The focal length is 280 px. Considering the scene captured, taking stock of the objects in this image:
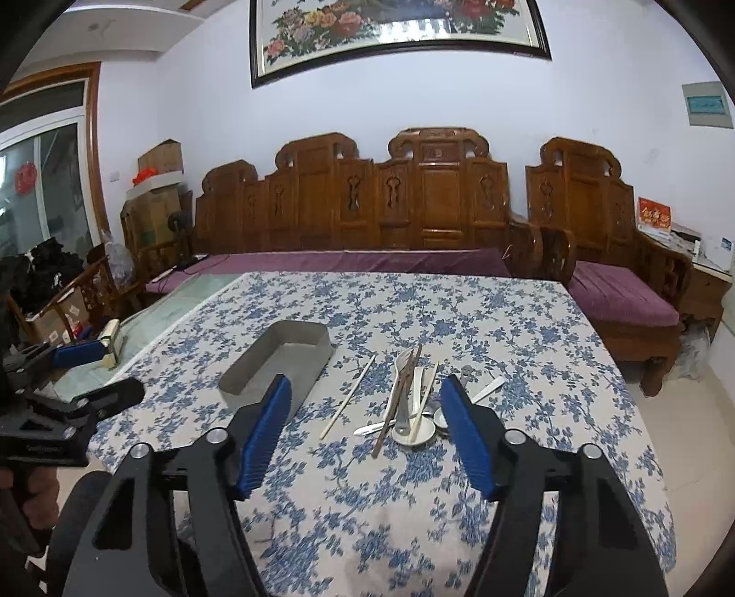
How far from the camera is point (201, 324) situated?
0.663 meters

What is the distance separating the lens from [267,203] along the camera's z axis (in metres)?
1.609

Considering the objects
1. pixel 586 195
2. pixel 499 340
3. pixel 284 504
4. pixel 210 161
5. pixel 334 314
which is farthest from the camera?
pixel 210 161

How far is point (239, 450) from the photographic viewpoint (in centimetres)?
7.5

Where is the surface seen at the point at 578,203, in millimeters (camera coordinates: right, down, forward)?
(1096, -550, 1078)

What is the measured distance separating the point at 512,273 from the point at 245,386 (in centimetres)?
103.5

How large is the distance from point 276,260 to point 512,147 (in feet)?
4.591

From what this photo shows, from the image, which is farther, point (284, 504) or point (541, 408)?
point (541, 408)

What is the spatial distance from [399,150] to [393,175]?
0.144 m

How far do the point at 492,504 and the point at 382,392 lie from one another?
0.776ft

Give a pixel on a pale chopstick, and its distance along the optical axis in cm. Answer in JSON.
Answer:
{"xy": [425, 399], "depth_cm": 37.9}

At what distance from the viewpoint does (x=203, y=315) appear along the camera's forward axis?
71.5 centimetres

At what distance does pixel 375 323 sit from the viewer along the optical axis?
60.5cm

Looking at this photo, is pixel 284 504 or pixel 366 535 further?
pixel 284 504

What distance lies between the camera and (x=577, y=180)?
104.0 cm

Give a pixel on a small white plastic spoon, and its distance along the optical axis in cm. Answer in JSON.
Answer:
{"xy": [490, 389], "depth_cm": 39.6}

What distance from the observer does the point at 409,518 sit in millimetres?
240

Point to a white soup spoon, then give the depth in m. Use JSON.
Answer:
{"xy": [426, 431], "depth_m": 0.333}

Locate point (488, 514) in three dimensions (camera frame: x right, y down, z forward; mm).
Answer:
(132, 222, 226)

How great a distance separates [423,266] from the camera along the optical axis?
118.4 centimetres

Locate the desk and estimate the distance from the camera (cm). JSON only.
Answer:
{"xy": [528, 331], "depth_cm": 51.4}
